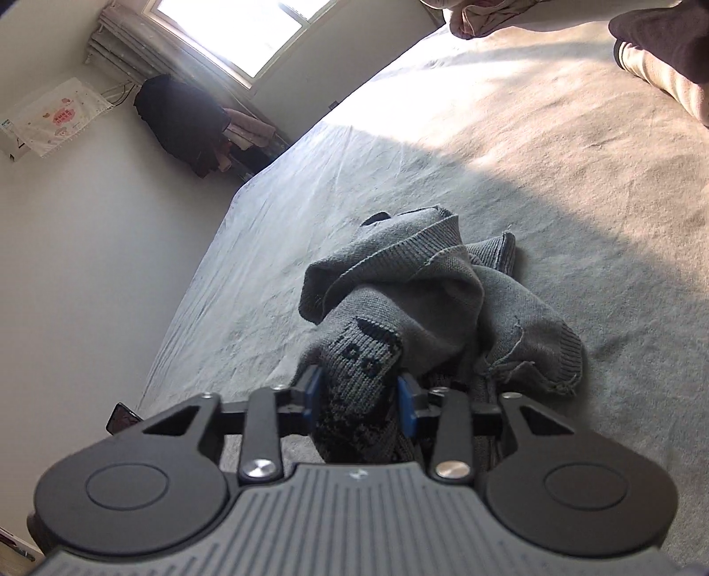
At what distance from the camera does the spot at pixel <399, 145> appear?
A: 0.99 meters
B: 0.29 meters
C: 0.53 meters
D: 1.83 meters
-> C
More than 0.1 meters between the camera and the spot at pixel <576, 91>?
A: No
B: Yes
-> B
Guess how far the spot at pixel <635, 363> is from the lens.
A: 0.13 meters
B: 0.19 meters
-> A
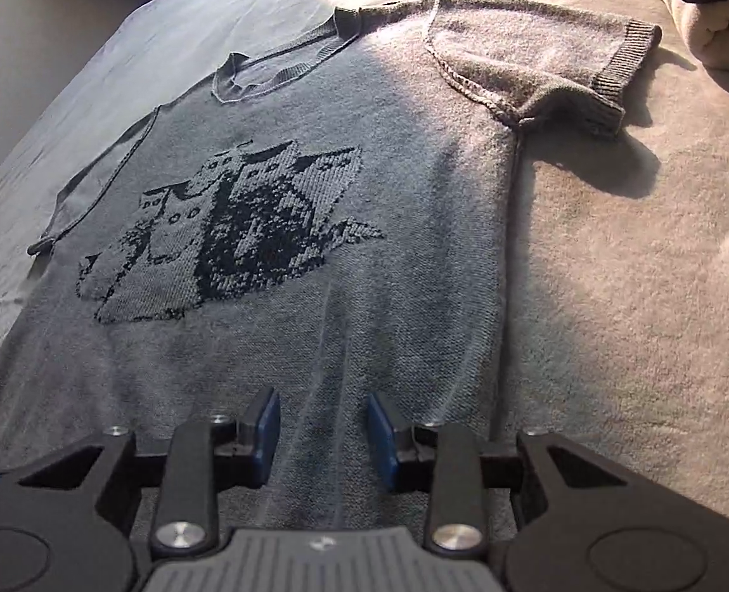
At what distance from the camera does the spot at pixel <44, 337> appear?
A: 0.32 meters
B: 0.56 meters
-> A
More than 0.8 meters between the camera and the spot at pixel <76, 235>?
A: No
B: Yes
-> A
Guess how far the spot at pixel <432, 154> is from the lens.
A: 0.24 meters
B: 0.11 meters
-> A
